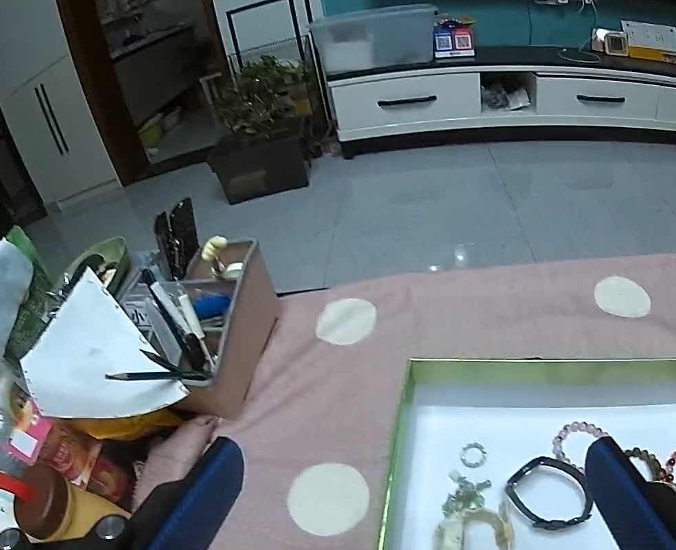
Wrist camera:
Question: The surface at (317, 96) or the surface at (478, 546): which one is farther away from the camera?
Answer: surface at (317, 96)

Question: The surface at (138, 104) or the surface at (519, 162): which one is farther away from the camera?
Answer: surface at (138, 104)

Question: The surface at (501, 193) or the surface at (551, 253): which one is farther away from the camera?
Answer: surface at (501, 193)

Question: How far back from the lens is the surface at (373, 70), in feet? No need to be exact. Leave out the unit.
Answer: 5

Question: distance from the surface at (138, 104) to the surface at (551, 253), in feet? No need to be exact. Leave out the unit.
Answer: 9

